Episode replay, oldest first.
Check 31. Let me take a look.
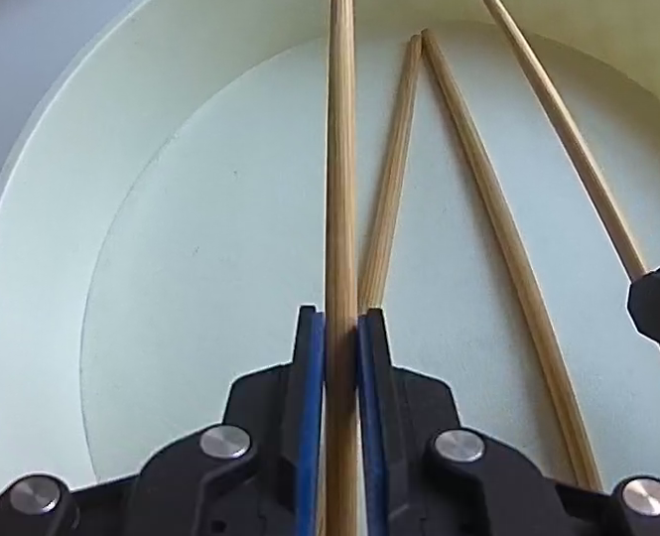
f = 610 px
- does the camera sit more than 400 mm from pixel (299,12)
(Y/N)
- N
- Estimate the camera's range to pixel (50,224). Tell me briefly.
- I'd estimate 167 mm.
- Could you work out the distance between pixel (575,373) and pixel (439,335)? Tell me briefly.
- Just about 49 mm.
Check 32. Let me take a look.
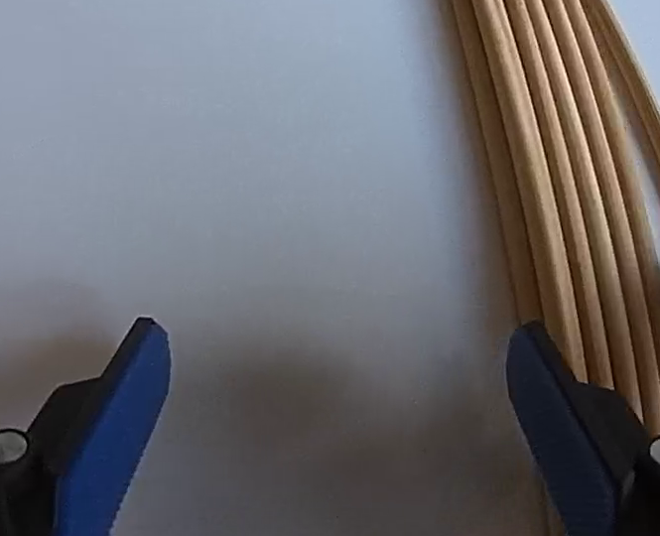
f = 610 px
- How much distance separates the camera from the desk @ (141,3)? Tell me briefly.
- The camera is 166 mm from the desk @ (141,3).
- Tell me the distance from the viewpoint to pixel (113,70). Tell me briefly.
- I'd say 161 mm.
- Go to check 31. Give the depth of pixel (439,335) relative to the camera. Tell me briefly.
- 195 mm, roughly.
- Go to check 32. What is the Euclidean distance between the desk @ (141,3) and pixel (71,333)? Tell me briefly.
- 100 mm
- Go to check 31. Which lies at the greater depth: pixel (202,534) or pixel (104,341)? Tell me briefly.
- It would be pixel (104,341).
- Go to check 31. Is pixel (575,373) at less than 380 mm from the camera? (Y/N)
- Y
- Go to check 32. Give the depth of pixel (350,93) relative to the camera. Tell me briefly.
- The camera is 162 mm from pixel (350,93).
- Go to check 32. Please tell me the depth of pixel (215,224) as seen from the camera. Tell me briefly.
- Pixel (215,224) sits about 153 mm away.
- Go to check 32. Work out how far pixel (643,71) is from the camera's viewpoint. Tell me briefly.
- That's 164 mm.
